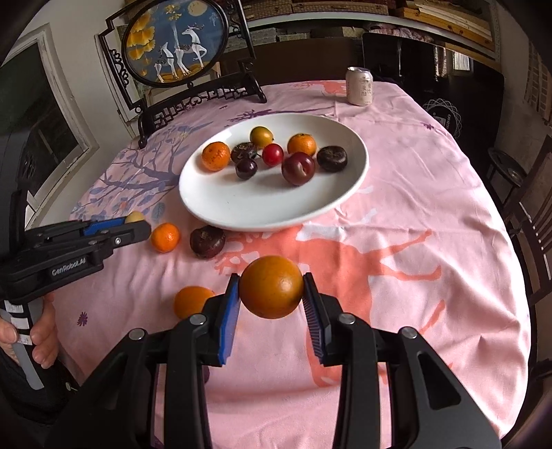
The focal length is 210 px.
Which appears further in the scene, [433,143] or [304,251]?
[433,143]

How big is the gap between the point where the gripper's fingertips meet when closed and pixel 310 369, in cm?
8.1

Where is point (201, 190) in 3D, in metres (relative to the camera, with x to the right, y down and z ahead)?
(-0.098, -0.048, 0.277)

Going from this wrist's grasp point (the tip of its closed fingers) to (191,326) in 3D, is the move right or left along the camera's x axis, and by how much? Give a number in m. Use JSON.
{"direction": "left", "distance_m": 0.032}

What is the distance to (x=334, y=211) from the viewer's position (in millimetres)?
228

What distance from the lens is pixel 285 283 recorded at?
0.353ft

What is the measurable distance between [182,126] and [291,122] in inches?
13.35

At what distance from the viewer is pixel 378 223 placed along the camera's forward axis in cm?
20.6

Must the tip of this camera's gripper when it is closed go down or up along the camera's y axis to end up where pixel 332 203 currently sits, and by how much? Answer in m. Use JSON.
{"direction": "up", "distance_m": 0.057}

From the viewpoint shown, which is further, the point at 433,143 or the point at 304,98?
the point at 304,98

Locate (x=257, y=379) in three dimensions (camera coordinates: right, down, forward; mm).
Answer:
(-12, 123, 138)

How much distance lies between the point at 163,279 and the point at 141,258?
5.8 cm

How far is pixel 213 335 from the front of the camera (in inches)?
2.79

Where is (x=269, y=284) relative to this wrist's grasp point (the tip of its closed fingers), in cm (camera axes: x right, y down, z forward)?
(-0.3, -0.6, -2.2)

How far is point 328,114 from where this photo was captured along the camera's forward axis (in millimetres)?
384

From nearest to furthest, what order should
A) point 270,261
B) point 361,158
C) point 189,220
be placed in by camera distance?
1. point 270,261
2. point 361,158
3. point 189,220

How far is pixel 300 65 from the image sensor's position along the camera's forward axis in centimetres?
93.3

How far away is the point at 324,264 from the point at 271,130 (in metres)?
0.256

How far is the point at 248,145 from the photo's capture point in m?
0.301

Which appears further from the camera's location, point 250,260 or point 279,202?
point 279,202

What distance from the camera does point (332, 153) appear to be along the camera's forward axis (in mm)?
253

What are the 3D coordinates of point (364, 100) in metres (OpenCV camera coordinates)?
(0.211, -0.289, 0.396)

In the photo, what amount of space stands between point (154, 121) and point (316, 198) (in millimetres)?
584

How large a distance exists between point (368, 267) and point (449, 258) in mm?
93

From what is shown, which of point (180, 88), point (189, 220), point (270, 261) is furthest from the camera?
point (180, 88)

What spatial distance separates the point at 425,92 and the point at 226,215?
271.6cm

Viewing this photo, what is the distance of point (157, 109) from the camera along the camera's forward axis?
1.642 ft
